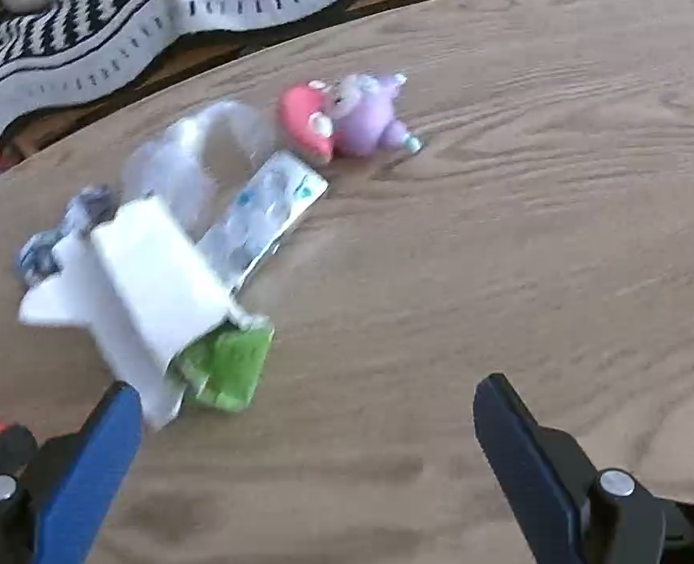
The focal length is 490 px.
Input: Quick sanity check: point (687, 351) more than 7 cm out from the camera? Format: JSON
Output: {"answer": true}
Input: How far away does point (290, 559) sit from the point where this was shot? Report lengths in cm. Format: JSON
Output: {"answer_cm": 16.2}
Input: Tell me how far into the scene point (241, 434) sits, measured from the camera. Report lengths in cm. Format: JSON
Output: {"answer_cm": 19.8}
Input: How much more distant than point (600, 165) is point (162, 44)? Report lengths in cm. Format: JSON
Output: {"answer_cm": 56.5}
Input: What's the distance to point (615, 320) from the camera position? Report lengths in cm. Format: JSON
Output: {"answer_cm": 17.8}
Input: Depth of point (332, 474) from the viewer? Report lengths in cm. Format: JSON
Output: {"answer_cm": 17.8}
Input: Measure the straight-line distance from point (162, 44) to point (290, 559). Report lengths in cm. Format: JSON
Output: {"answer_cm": 88.9}
